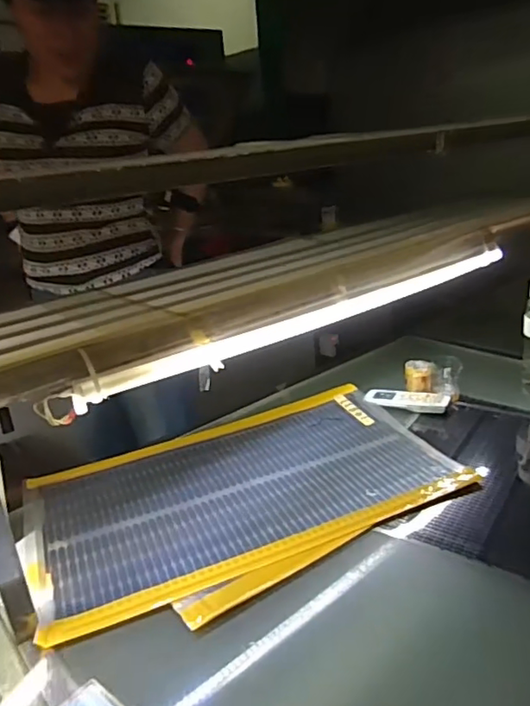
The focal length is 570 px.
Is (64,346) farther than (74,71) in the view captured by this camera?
No

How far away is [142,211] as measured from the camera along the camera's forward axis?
4.218ft

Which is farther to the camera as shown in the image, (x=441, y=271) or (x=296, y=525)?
(x=441, y=271)

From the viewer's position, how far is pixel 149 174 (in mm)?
651

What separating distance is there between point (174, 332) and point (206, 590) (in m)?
0.32

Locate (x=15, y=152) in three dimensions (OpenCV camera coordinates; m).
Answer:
(-0.524, -0.422, 1.195)

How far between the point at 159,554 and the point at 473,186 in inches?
83.43

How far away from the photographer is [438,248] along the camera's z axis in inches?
42.80

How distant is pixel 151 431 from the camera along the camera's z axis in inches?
54.74

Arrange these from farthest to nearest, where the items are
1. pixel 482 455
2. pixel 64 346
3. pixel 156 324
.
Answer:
pixel 482 455 > pixel 156 324 > pixel 64 346

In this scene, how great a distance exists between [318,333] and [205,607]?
2340mm

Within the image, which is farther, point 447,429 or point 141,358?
point 447,429

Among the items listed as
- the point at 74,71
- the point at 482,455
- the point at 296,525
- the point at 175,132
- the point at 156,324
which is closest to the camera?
the point at 156,324

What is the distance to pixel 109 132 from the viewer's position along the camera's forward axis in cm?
117.8

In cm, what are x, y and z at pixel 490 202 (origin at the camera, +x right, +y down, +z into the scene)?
(96.5, -64.4, 242.8)

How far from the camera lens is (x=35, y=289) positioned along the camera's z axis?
1324 millimetres

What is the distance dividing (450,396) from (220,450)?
18.30 inches

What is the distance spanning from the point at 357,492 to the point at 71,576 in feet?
1.41

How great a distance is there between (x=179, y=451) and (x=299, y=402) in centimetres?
29.3

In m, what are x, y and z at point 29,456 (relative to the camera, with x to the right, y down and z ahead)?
(-0.685, 0.300, 1.654)

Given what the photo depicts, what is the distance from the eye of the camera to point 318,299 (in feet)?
2.77

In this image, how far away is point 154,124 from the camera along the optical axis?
1.26 meters

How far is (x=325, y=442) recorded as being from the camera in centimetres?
103.0
